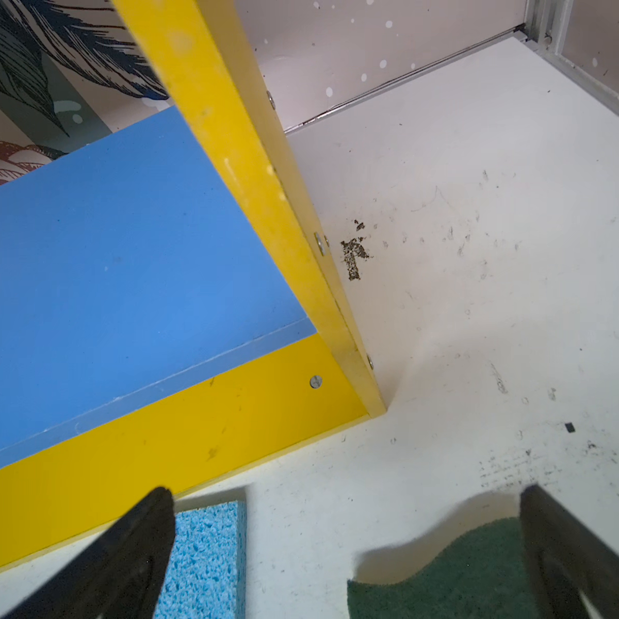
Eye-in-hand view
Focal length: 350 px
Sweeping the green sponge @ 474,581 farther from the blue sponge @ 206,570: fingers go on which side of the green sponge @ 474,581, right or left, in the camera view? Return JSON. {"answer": "left"}
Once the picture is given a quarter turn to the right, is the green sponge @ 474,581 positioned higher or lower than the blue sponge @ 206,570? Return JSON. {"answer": "lower"}
